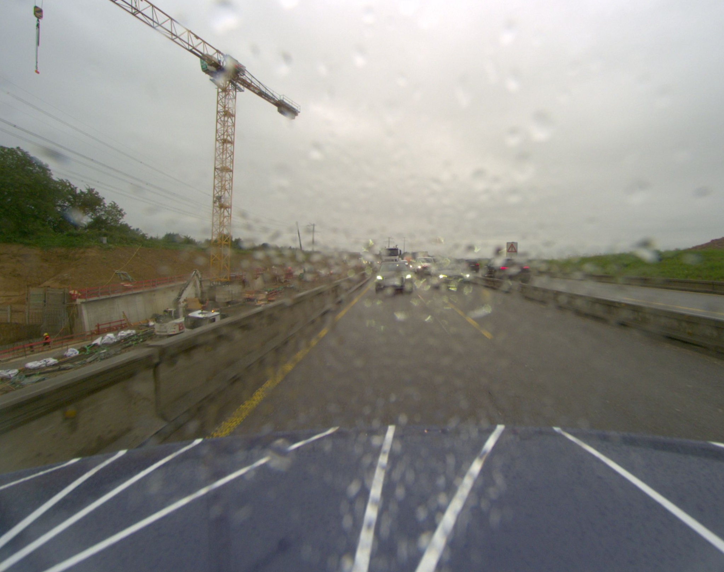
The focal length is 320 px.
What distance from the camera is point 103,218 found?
69.1 metres

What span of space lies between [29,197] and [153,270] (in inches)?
765

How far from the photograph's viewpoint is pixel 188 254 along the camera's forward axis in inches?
2817

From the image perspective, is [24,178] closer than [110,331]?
No

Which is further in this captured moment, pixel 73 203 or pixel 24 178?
pixel 73 203

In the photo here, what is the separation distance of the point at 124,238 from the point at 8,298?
1965 cm

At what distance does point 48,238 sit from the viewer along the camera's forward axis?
5310 cm

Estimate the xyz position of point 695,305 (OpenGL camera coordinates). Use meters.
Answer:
(10.73, -0.64, -9.34)

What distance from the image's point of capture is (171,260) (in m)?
63.7

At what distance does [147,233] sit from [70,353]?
5452 cm

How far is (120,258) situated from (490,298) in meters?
59.2

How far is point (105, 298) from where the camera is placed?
41601 millimetres

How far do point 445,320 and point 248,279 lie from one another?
246ft

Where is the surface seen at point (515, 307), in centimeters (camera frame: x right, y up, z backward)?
(517, -70, -1035)

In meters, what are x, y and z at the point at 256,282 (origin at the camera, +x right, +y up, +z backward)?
(-25.14, 0.97, -82.14)

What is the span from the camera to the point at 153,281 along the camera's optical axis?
52589mm

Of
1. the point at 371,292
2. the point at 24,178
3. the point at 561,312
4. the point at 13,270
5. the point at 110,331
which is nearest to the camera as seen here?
the point at 561,312

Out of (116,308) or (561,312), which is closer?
(561,312)

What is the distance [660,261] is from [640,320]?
24241 millimetres

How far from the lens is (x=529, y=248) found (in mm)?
35922

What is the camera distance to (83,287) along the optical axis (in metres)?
42.4

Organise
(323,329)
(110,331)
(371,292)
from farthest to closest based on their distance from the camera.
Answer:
(110,331)
(371,292)
(323,329)

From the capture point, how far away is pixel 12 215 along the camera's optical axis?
5345 cm
